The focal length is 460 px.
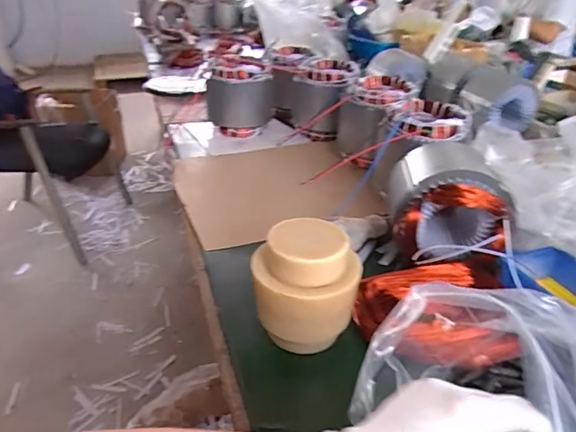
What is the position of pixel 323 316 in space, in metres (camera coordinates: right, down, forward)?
(0.036, 0.102, 0.462)

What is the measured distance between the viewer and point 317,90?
1.128m

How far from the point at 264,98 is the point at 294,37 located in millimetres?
873

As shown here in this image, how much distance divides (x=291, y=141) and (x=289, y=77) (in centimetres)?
15.9

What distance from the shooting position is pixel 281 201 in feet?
2.917

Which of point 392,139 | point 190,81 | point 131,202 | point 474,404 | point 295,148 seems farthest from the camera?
point 131,202

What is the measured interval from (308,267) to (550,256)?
0.371 meters

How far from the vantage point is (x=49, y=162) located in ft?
6.096

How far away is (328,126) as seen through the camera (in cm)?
111.2

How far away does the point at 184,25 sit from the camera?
2.289 meters

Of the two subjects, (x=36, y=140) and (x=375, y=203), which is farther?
(x=36, y=140)

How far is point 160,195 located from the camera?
2718 millimetres

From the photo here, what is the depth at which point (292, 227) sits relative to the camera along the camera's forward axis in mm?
514

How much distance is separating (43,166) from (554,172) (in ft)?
6.151

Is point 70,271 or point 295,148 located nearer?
point 295,148

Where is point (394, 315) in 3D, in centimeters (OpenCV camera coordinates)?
(9.5, 8.9, 40.3)

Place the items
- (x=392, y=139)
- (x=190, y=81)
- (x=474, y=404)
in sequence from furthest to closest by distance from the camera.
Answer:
(x=190, y=81)
(x=392, y=139)
(x=474, y=404)

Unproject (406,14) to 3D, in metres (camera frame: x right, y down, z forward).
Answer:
(0.551, -0.940, 2.121)

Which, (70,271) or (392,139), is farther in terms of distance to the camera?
(70,271)

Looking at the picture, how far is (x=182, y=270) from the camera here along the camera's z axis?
75.83 inches

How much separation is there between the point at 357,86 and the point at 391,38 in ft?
4.092

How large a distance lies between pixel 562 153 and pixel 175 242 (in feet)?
5.868

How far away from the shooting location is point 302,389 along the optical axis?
532 mm
